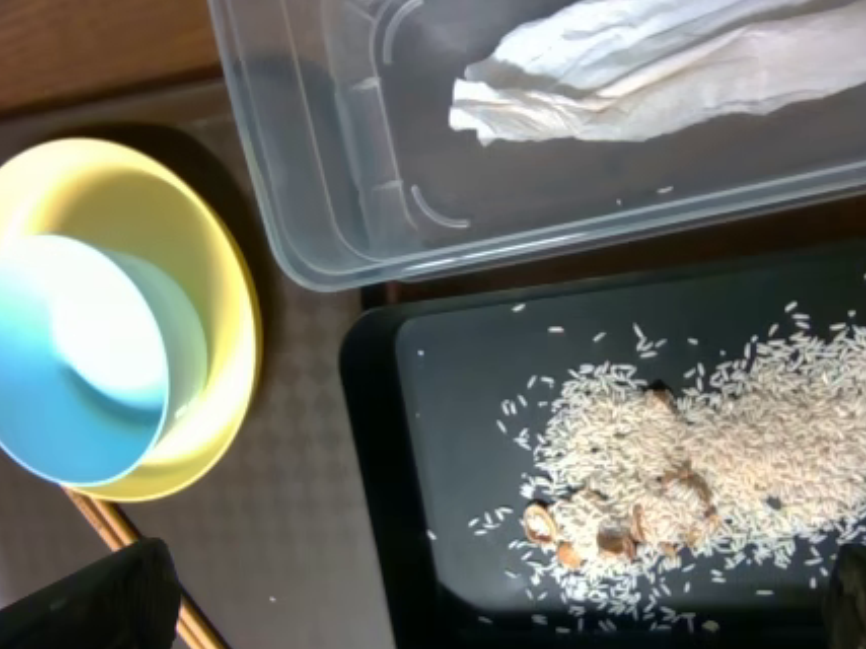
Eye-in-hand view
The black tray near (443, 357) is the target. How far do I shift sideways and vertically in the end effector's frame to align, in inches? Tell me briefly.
Move 1.0 inches left and 2.3 inches down.
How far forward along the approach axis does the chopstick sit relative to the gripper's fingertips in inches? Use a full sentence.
The fingertips would come level with the chopstick after a forward move of 9.1 inches.
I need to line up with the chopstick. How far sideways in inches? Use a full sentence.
The lateral shift required before the jaws line up with the chopstick is 8.8 inches left.
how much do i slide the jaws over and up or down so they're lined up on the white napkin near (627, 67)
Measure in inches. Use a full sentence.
Aiming the tool tip at the white napkin without moving forward requires 2.0 inches right and 2.7 inches up.
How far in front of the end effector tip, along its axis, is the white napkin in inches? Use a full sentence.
The remaining forward travel before the fingers are even with the white napkin is 8.1 inches.
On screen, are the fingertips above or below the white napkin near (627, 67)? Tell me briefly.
The fingertips appear below the white napkin near (627, 67) in the shot.
